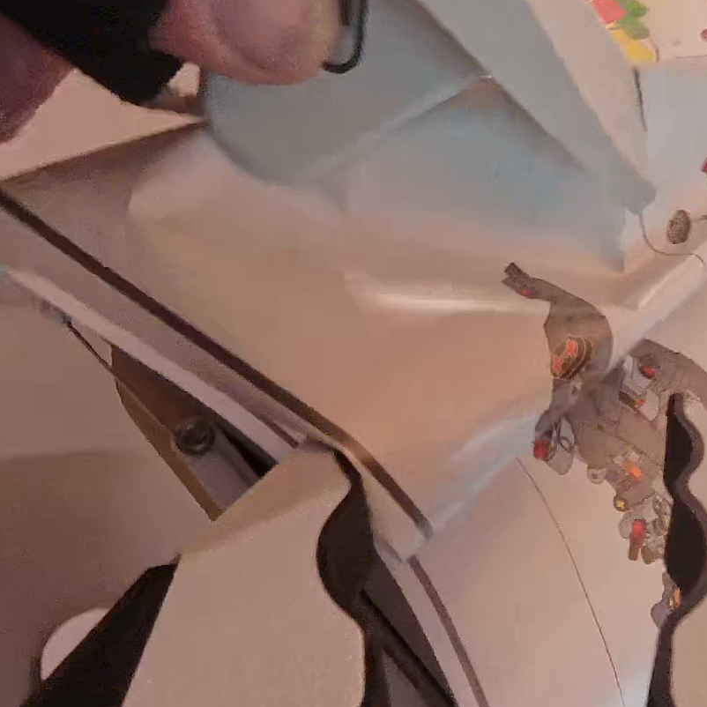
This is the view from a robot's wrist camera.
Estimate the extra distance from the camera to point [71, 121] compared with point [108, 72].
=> Approximately 15.0cm
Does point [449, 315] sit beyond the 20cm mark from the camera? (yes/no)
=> No
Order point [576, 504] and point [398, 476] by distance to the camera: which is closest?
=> Point [398, 476]
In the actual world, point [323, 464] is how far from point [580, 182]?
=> Approximately 7.4cm
